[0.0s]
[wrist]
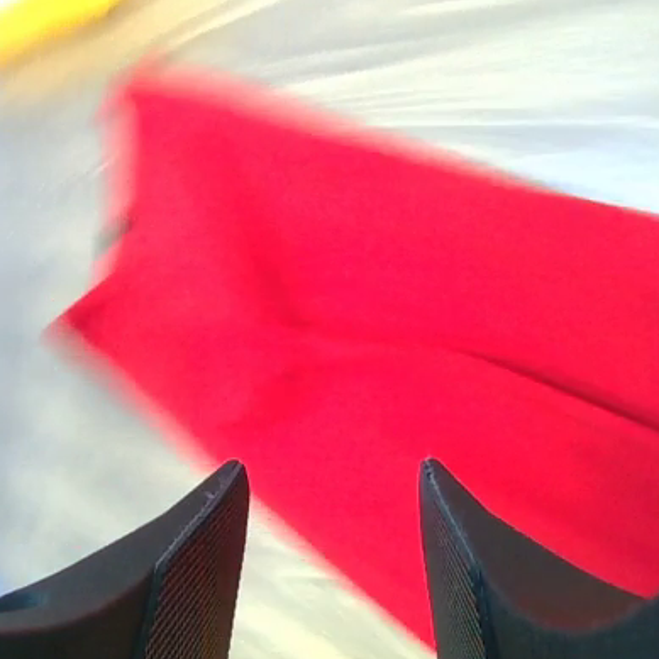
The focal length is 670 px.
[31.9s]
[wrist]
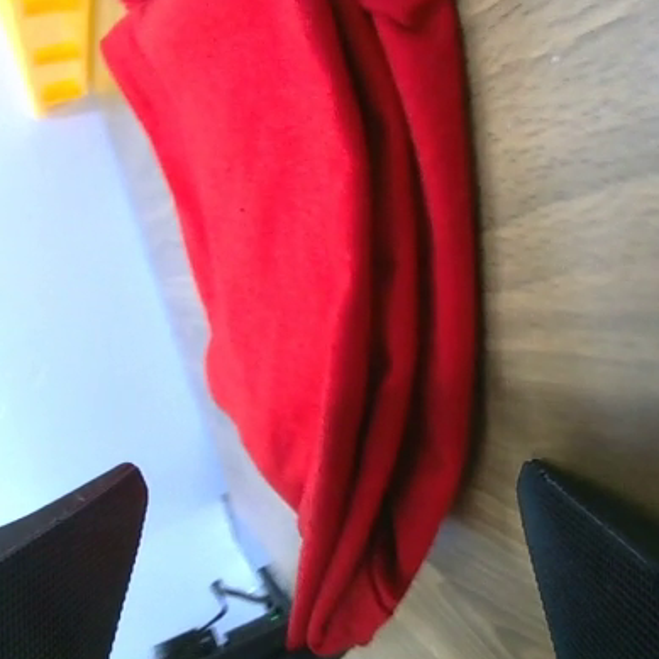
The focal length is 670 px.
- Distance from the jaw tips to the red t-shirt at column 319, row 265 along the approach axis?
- 4.5 centimeters
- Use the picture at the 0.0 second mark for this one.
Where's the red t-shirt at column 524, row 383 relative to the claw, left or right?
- right
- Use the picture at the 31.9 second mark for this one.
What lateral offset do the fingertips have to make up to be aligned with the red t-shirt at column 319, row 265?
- left by 0.3 centimeters
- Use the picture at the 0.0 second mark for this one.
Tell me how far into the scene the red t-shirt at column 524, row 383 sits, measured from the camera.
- 25.4 centimeters
